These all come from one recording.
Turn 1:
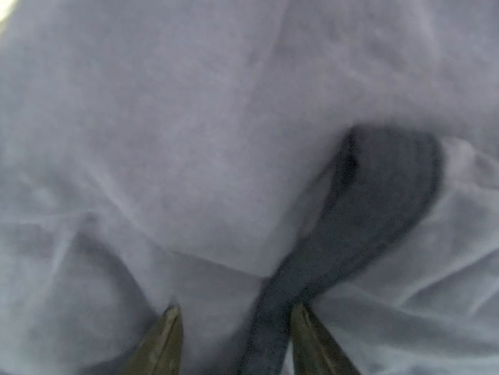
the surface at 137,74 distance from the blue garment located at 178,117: 18 mm
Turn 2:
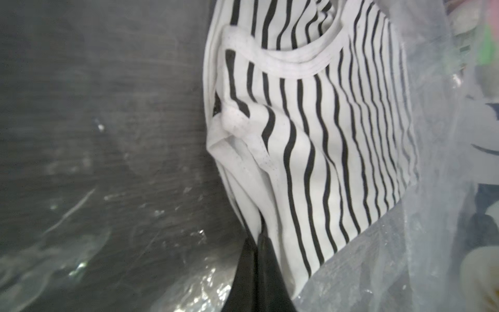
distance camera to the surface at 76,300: 75 mm
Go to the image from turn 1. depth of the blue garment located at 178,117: 82 mm
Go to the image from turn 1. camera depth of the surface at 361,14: 90 mm
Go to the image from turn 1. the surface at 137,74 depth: 79 mm
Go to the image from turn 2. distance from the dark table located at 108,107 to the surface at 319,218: 151 mm
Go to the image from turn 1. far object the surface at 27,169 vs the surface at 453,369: the surface at 453,369
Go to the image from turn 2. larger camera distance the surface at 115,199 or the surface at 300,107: the surface at 300,107
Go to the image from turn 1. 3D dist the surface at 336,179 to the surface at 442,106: 43 mm
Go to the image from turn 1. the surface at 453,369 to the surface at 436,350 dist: 13 mm
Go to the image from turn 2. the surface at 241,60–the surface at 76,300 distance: 138 mm
